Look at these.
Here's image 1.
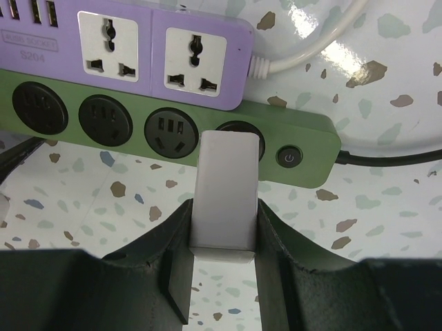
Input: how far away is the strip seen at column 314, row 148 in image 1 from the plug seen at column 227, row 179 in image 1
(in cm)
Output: About 7.4cm.
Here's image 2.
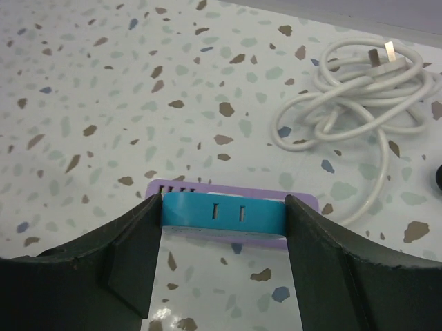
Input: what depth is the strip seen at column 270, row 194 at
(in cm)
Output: About 23.6cm.
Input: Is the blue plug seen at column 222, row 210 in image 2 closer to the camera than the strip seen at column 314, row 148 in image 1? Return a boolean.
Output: True
